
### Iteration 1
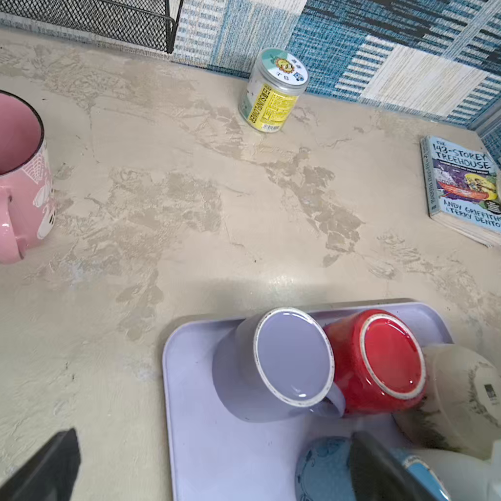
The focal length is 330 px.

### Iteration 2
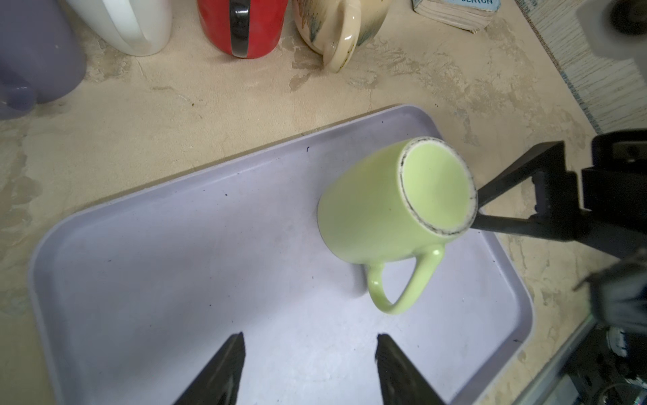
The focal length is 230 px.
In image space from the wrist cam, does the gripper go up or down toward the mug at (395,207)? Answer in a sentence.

Shift up, then it points at the mug at (395,207).

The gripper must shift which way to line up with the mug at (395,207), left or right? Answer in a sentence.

It's right for the mug at (395,207).

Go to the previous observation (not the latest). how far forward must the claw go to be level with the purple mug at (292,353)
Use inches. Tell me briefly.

5.4 inches.

